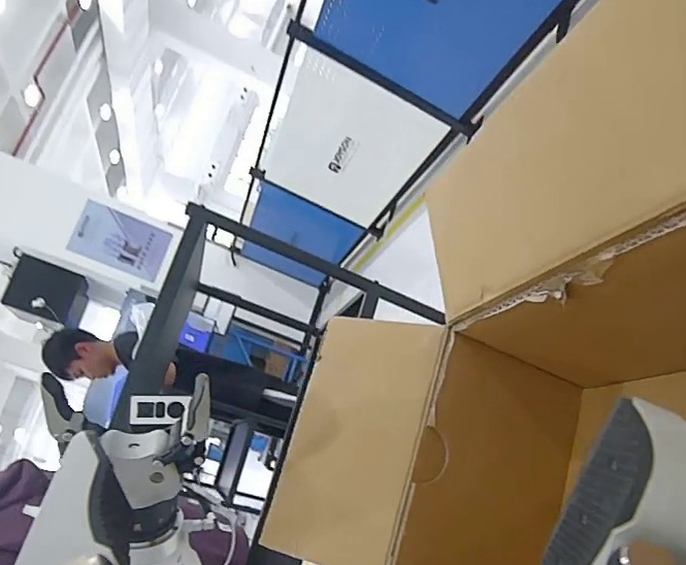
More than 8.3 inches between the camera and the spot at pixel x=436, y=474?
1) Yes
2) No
1) Yes
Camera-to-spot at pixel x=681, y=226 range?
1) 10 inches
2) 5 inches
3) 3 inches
1) 10 inches
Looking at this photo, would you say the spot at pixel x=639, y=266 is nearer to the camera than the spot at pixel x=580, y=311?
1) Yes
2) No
1) Yes
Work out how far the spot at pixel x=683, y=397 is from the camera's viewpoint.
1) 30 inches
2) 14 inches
2) 14 inches
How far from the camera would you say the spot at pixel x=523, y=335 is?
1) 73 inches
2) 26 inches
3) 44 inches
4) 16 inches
4) 16 inches
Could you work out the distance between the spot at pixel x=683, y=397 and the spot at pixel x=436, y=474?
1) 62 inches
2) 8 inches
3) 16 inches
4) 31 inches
2) 8 inches
